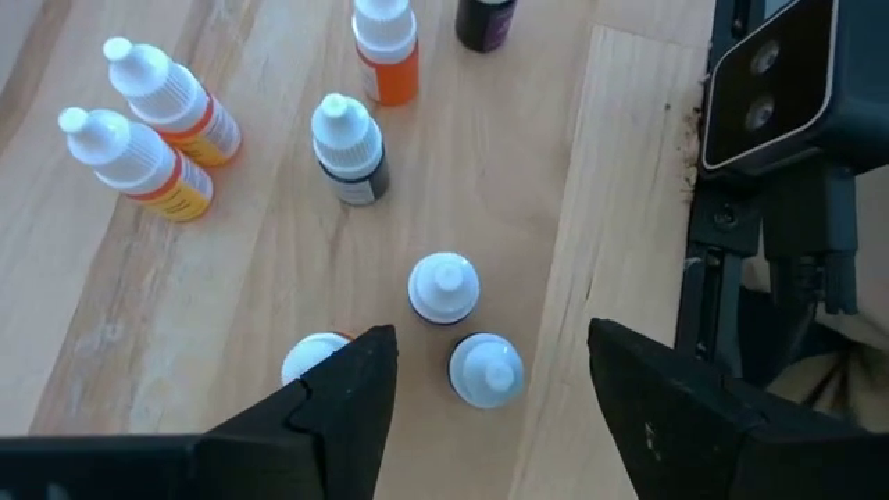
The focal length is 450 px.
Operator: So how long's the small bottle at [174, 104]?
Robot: About 0.05 meters
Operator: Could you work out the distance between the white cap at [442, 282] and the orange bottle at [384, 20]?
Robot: About 0.07 meters
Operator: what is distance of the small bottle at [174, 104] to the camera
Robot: About 0.12 meters
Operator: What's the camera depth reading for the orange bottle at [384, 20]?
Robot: About 0.12 meters
